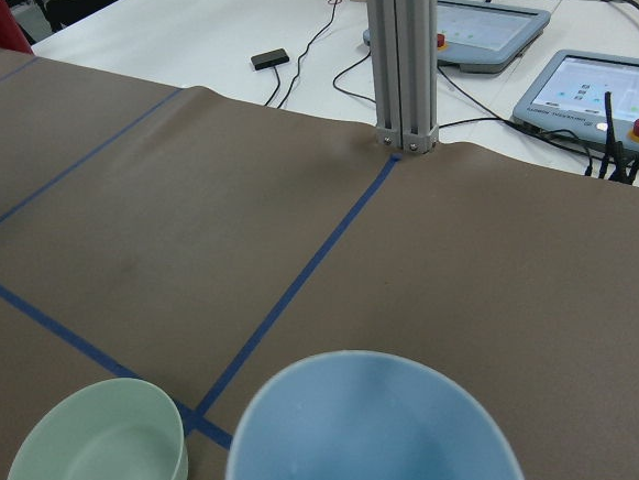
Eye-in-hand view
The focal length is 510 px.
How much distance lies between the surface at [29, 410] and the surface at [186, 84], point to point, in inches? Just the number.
29.8

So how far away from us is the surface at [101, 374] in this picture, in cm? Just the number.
44.2

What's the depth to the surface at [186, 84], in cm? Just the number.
102.6

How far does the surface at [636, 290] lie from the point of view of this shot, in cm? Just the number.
41.8

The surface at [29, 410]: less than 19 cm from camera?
Nope.

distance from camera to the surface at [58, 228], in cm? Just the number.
60.0

